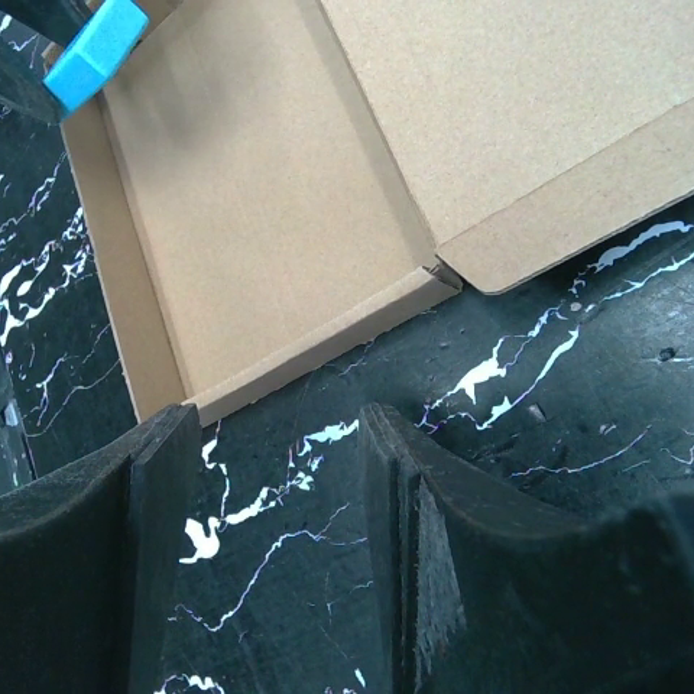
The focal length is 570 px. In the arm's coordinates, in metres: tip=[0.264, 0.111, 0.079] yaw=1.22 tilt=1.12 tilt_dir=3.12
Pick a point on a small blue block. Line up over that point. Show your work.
Small blue block: pixel (96, 54)
Going straight down, the gripper lands at: (378, 421)
Offset right in the image ~ -0.066 m
Offset up in the image ~ 0.121 m
Image right, in the arm's axes = (cos(yaw), sin(yaw)) = (cos(1.22), sin(1.22)) = (0.344, 0.939)
Image up, in the arm's axes = (-sin(yaw), cos(yaw)) = (-0.939, 0.344)
Move = offset right * image right + offset up * image up = -0.066 * (0.344, 0.939) + 0.121 * (-0.939, 0.344) = (-0.136, -0.020) m
Goal = tip + move = (0.264, 0.111) + (-0.136, -0.020) = (0.128, 0.091) m
Length of the move = sqrt((-0.136)**2 + (-0.020)**2) = 0.137 m
Lined up before the move (within 0.02 m)? 0.137 >= 0.02, so no
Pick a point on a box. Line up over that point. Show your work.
Box: pixel (298, 169)
Going straight down, the gripper lands at: (378, 421)
Offset right in the image ~ -0.030 m
Offset up in the image ~ 0.101 m
Image right, in the arm's axes = (cos(yaw), sin(yaw)) = (cos(1.22), sin(1.22)) = (0.344, 0.939)
Image up, in the arm's axes = (-sin(yaw), cos(yaw)) = (-0.939, 0.344)
Move = offset right * image right + offset up * image up = -0.030 * (0.344, 0.939) + 0.101 * (-0.939, 0.344) = (-0.105, 0.007) m
Goal = tip + move = (0.264, 0.111) + (-0.105, 0.007) = (0.159, 0.118) m
Length of the move = sqrt((-0.105)**2 + 0.007**2) = 0.105 m
Lined up before the move (within 0.02 m)? 0.105 >= 0.02, so no
